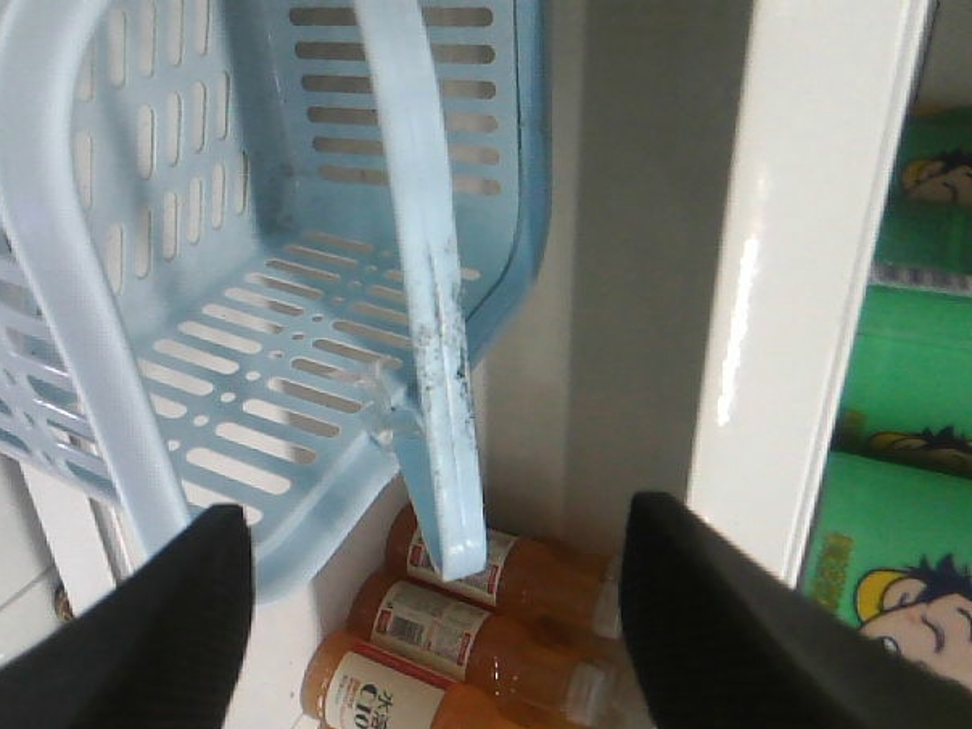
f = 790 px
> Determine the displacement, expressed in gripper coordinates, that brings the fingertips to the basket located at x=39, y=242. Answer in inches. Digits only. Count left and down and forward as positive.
[3.3, -1.2, 2.8]
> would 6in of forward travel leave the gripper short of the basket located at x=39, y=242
no
